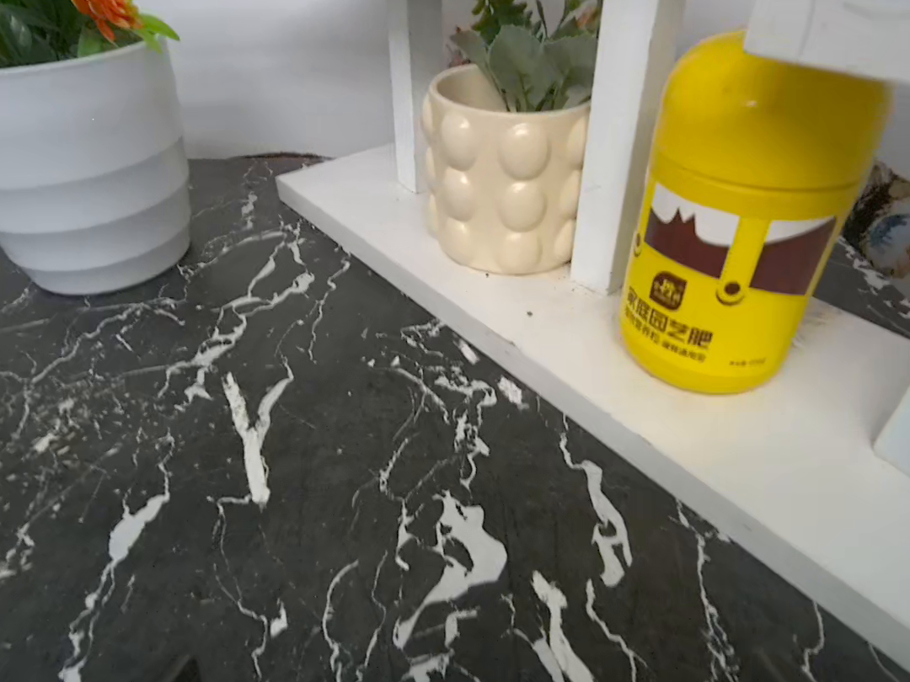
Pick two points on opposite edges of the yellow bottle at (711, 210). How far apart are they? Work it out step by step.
Actual size: about 6.4 cm
Edge pixels: (648, 188), (826, 251)
Apparent size = sqrt((826 - 648)^2 + (251 - 188)^2) = 189 px
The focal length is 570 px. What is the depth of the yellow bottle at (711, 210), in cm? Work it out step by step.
Depth = focal length * actual size / apparent size = 570 * 6.4 / 189 = 19.3 cm
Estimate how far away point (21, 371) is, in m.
0.28
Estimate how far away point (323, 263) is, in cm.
35.8
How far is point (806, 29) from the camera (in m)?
0.13
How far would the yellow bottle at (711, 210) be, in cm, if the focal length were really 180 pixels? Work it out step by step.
Depth = focal length * actual size / apparent size = 180 * 6.4 / 189 = 6.1 cm
